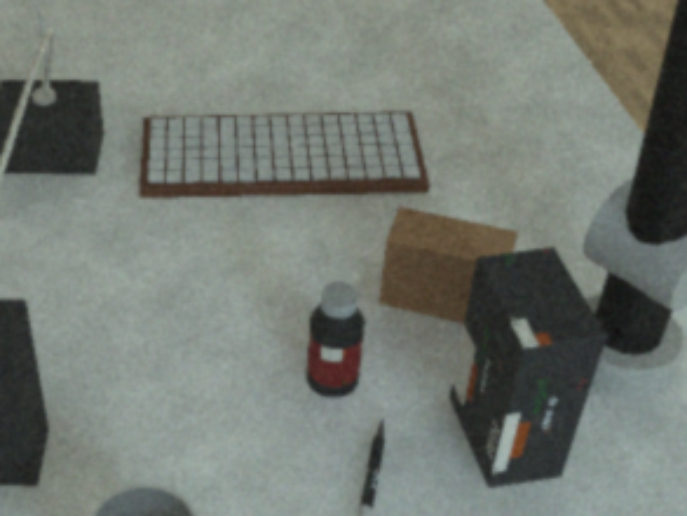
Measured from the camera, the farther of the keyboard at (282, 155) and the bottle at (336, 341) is the keyboard.
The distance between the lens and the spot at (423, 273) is 103.6 cm.
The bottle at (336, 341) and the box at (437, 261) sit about 13.8 cm from each other.
